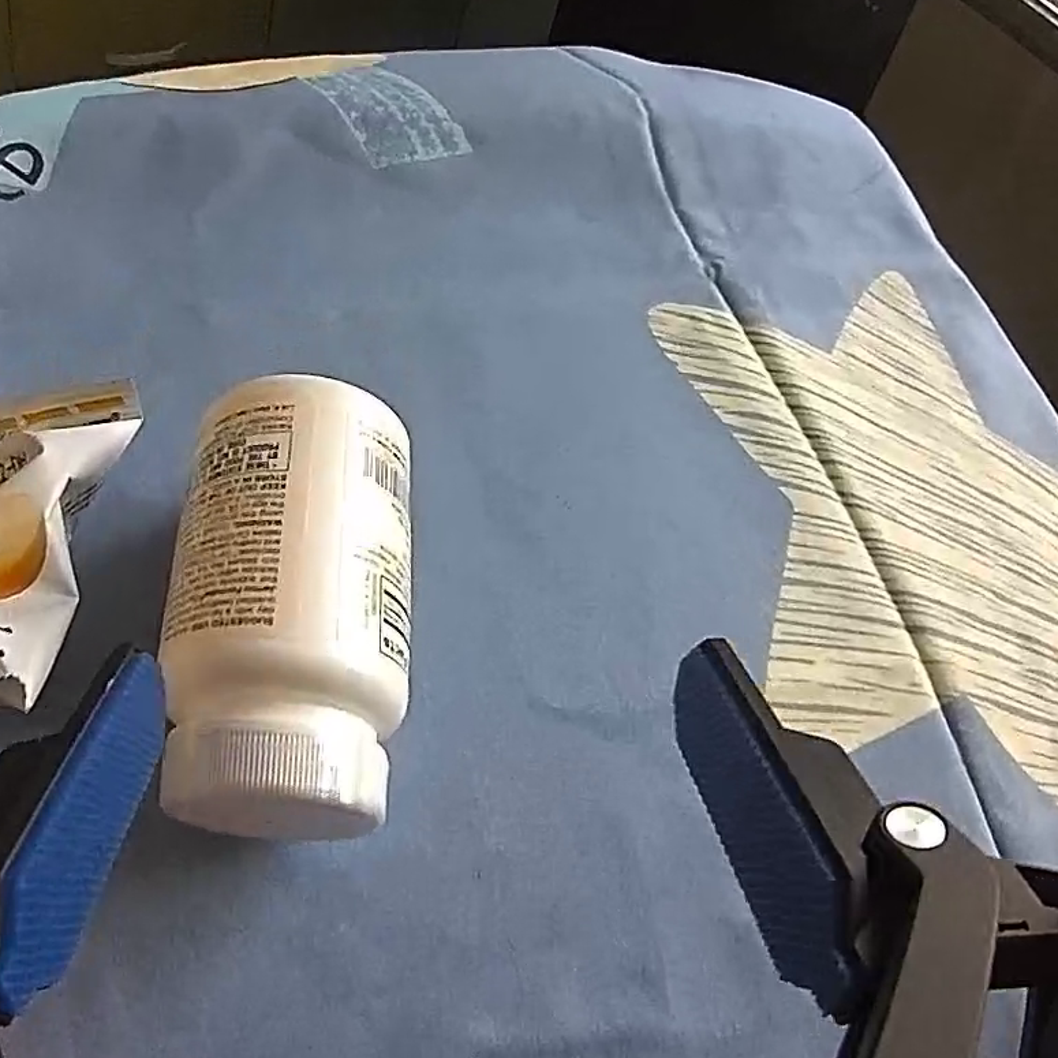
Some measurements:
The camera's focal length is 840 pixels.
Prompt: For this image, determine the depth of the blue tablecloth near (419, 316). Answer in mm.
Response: 241 millimeters.

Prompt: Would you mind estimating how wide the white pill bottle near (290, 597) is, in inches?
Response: 1.7 inches.

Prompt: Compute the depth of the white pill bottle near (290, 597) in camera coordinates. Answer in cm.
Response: 13.4 centimeters.

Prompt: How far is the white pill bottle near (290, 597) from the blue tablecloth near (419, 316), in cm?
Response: 12.6 centimeters.

